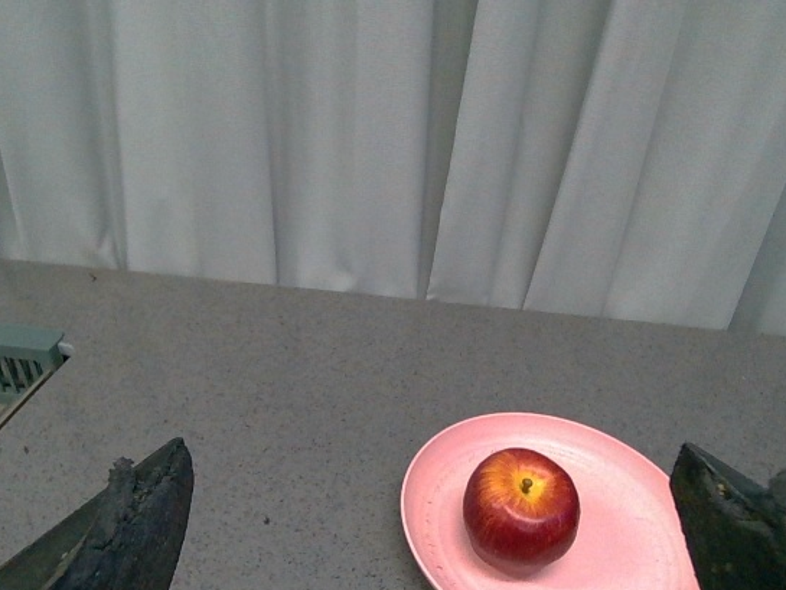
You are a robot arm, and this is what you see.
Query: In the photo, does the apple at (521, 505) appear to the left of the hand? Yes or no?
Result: no
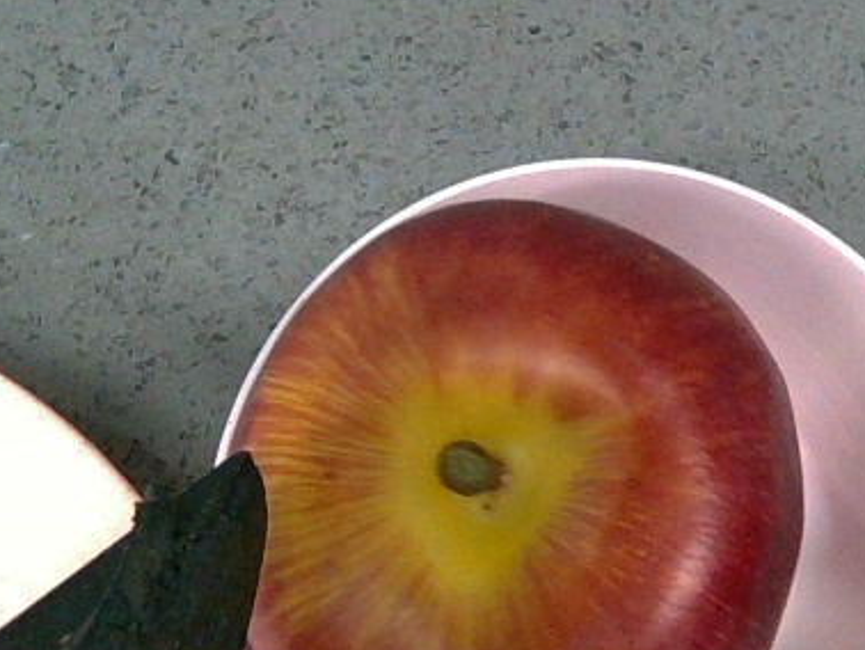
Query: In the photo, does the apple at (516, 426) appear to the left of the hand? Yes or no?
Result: yes
